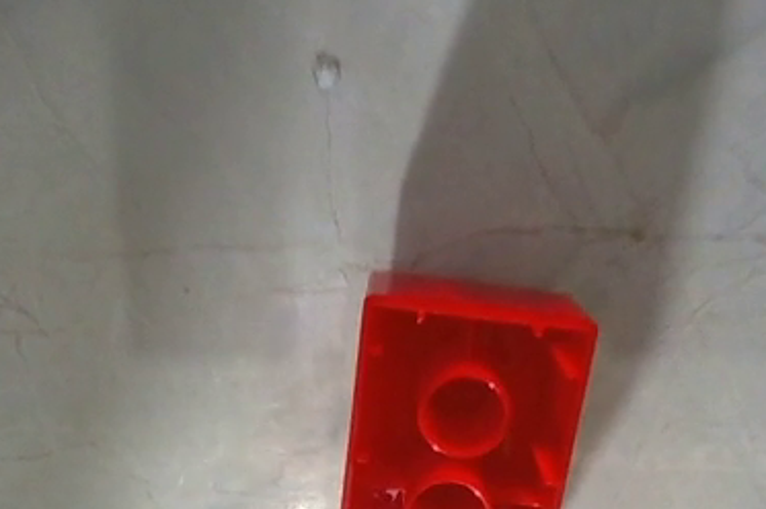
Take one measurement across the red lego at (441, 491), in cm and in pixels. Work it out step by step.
Actual size: about 3.2 cm
Edge pixels: (346, 479), (560, 506)
Apparent size = sqrt((560 - 346)^2 + (506 - 479)^2) = 216 px
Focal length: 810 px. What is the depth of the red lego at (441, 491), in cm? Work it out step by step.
Distance = focal length * actual size / apparent size = 810 * 3.2 / 216 = 12.0 cm
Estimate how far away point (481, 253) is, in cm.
12.8
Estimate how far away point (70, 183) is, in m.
0.126
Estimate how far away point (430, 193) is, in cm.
12.6
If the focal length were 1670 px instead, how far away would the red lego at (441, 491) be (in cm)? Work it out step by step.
Distance = focal length * actual size / apparent size = 1670 * 3.2 / 216 = 24.7 cm
